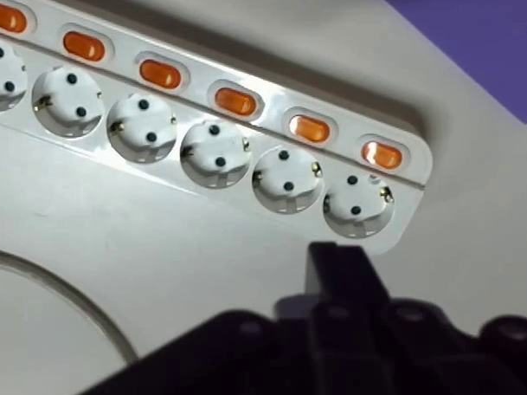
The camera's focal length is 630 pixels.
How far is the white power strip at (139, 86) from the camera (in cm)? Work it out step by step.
Actual size ≈ 7.3 cm
Opposite edges: (111, 166), (156, 39)
Size in pixels = √((156 − 111)² + (166 − 39)²) = 135 px
Distance = focal length × actual size / size in pixels = 630 × 7.3 / 135 = 34.1 cm
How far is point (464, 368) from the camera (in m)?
0.102
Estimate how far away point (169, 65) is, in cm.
33.1
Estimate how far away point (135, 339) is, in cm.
44.3
